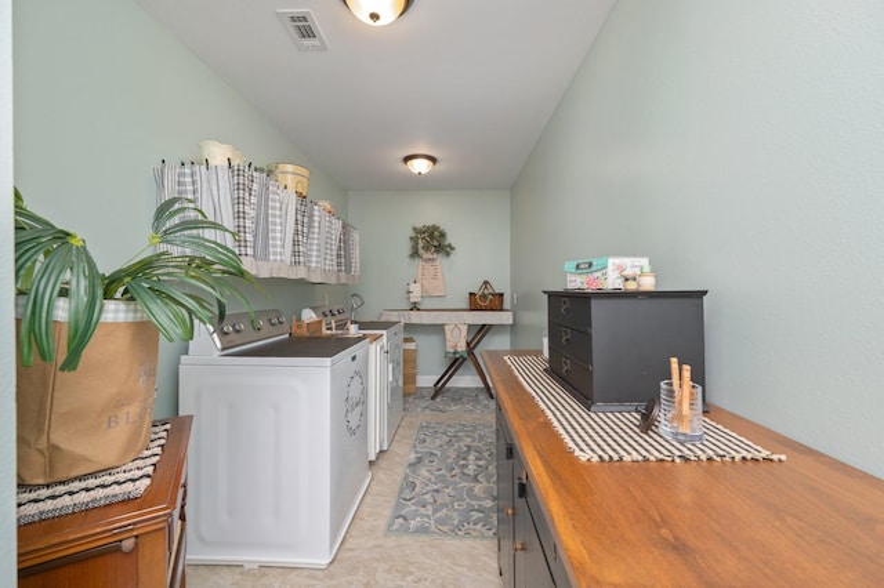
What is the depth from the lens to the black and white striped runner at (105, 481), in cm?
71.1
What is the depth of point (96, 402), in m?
0.729
